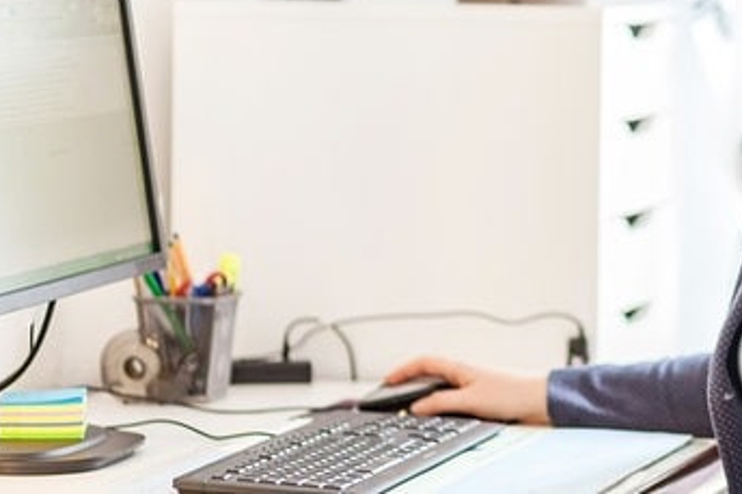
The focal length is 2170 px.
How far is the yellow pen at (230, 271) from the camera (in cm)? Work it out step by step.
Opposite edges: (232, 253), (232, 289)
True span across the line of sight ≈ 3.8 cm
Apparent span = 289 - 253 = 36 px
Distance from the camera = focal length × true span / apparent span = 2170 × 3.8 / 36 = 229.1 cm
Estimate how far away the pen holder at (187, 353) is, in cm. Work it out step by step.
Opposite edges: (187, 297), (187, 401)
True span across the line of sight ≈ 10.8 cm
Apparent span = 401 - 297 = 104 px
Distance from the camera = focal length × true span / apparent span = 2170 × 10.8 / 104 = 225.3 cm
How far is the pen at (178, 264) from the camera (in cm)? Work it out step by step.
Opposite edges: (172, 234), (185, 296)
True span across the line of sight ≈ 6.6 cm
Apparent span = √((185 - 172)² + (296 - 234)²) = 63 px
Distance from the camera = focal length × true span / apparent span = 2170 × 6.6 / 63 = 227.3 cm
